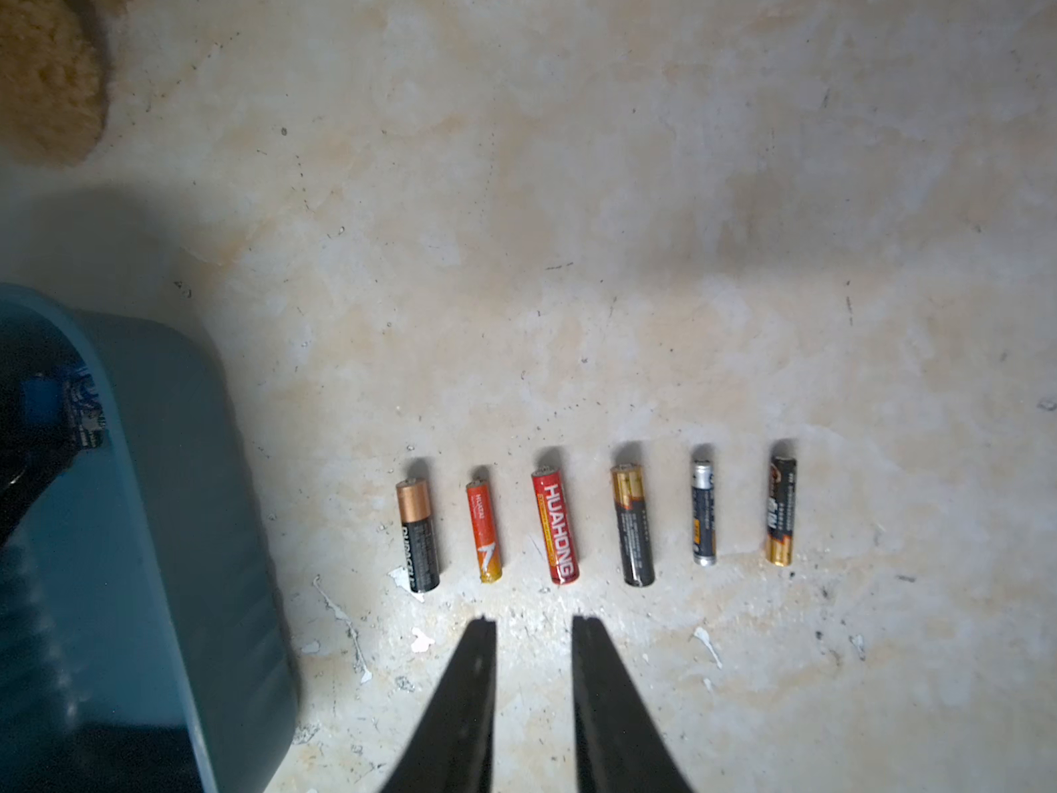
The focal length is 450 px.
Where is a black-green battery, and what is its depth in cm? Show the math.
Location: (703, 468)
Edges: (702, 460), (704, 565)
Apparent size = √((704 − 702)² + (565 − 460)²) = 105 px
Actual size ≈ 4.4 cm
Depth = focal length × actual size / apparent size = 450 × 4.4 / 105 = 18.9 cm
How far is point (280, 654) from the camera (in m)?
0.220
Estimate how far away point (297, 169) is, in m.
0.214
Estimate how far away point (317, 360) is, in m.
0.220
